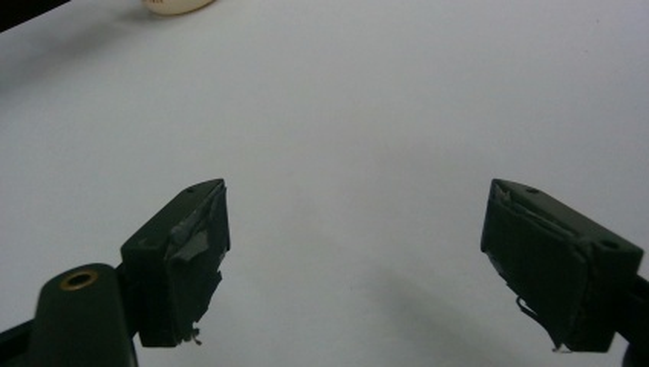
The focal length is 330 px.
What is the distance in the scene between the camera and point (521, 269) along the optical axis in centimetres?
8.0

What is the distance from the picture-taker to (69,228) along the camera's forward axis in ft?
0.651

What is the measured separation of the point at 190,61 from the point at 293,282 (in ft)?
0.777

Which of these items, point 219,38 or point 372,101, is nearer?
point 372,101

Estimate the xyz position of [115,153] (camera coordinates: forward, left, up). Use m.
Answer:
(0.236, 0.148, 0.021)

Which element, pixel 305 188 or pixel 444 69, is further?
pixel 444 69

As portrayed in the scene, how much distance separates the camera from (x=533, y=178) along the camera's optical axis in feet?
0.532

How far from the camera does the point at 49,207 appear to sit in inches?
8.41

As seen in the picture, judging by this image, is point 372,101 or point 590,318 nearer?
point 590,318

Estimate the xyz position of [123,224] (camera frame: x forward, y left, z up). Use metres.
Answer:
(0.193, 0.117, -0.024)

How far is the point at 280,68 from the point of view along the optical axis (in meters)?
0.264

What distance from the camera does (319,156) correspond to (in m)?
0.197

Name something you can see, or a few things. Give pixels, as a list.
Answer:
- mortar (176, 5)

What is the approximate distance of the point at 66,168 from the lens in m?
0.235

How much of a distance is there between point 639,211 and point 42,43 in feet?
1.795

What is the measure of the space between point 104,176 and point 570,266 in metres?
0.252

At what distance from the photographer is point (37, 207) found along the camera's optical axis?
216 mm

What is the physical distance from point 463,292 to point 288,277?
0.248 feet
